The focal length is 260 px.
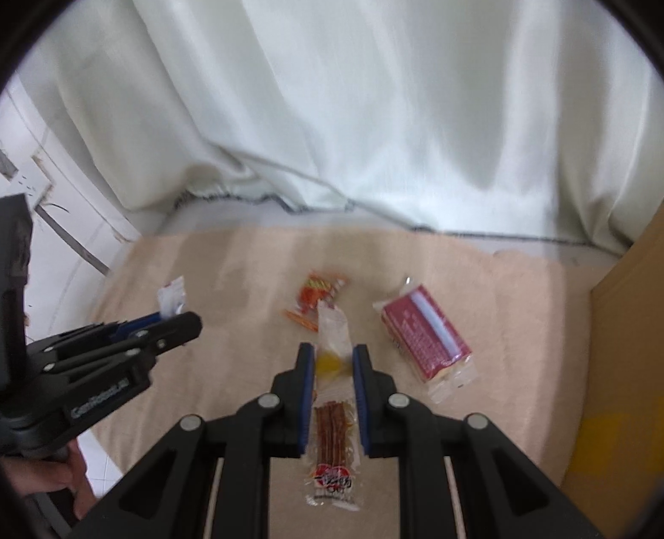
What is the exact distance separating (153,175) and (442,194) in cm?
37.7

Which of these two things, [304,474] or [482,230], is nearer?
[304,474]

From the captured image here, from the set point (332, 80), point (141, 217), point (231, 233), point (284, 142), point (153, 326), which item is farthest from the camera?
point (141, 217)

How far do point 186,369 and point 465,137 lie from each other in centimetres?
39.7

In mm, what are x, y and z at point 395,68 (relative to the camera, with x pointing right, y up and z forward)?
(57, 184, 181)

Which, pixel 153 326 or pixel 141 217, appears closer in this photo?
pixel 153 326

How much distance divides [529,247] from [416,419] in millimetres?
274

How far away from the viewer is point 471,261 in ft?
0.79

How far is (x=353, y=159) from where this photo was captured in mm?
280

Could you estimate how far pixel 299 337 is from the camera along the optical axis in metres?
0.24

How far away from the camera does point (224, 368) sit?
0.24m

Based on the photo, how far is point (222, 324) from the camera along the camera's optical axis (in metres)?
0.27

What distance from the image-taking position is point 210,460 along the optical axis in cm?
5.8

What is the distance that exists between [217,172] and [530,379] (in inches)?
17.08

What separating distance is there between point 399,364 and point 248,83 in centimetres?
28.7

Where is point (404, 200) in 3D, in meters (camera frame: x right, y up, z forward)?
(0.086, 0.082, 0.297)

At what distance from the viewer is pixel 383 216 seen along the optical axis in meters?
0.31

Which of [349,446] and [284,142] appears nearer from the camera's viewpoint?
[349,446]

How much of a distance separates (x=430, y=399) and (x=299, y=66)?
309mm

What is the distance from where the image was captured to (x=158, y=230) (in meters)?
0.43

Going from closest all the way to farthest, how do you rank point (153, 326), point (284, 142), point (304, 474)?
point (153, 326) < point (304, 474) < point (284, 142)

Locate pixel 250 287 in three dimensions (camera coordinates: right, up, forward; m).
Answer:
(-0.093, -0.020, 0.290)

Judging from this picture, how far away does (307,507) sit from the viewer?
151 mm
